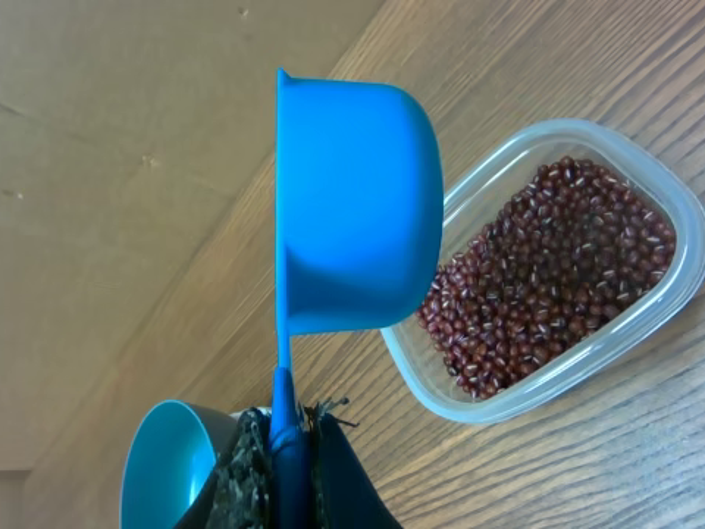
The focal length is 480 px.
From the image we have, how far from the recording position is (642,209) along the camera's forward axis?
24.1 cm

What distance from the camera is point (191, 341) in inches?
23.08

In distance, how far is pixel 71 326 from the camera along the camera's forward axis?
0.650 metres

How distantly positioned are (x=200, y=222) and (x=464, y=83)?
36.7 cm

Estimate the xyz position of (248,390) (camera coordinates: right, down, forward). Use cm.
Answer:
(-10.8, 13.0, 48.6)

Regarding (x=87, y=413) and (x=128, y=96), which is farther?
(x=87, y=413)

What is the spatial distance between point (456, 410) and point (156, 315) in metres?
0.542

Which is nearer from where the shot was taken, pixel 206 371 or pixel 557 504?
pixel 557 504

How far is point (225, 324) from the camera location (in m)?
0.541

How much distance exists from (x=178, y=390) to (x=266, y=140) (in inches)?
12.95

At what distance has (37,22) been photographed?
370mm

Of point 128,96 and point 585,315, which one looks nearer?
point 585,315

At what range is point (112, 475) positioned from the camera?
0.664 meters

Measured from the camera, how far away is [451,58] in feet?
1.306

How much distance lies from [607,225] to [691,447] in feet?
0.372

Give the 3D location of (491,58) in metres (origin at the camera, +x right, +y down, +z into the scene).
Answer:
(0.104, -0.157, 0.372)

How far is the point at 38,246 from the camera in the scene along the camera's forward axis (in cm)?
53.1

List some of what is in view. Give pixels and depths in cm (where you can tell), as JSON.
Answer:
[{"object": "wood table", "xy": [660, 456], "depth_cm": 25.3}, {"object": "clear plastic tub", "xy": [686, 272]}]
